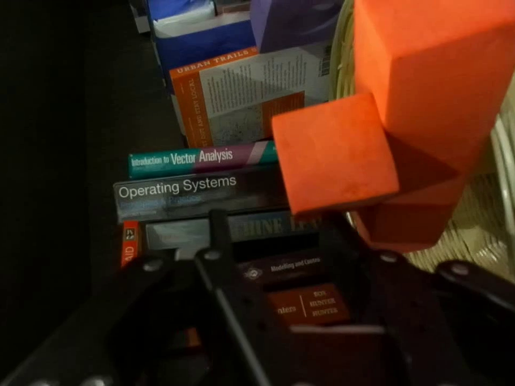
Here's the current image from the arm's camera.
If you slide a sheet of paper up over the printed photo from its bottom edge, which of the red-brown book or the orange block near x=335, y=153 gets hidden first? The red-brown book
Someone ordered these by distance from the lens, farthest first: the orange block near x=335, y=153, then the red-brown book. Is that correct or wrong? Wrong
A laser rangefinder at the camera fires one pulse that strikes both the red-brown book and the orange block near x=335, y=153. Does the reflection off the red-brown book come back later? Yes
